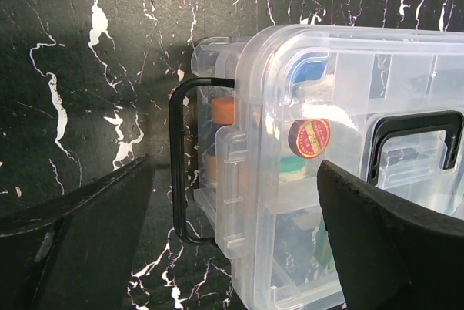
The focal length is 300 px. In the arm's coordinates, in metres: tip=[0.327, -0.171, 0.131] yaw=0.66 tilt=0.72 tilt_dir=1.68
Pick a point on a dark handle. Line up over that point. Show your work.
Dark handle: at (450, 121)
Spot straight below the gripper: (233, 165)
Error right in the picture ≈ 0.139 m
Error up in the picture ≈ 0.013 m
Picture right, in the arm's axes = (cos(yaw), sin(yaw)) = (cos(0.66), sin(0.66)) = (0.790, 0.613)
Picture up, in the arm's axes = (-sin(yaw), cos(yaw)) = (-0.613, 0.790)
Move = error right × picture right + error up × picture up = 0.139 × (0.790, 0.613) + 0.013 × (-0.613, 0.790) = (0.102, 0.095) m
New position = tip + move = (0.327, -0.171) + (0.102, 0.095) = (0.429, -0.076) m
Length of the move = √(0.102² + 0.095²) = 0.139 m
Lined up before the move (within 0.02 m)? 0.139 ≥ 0.02, so no
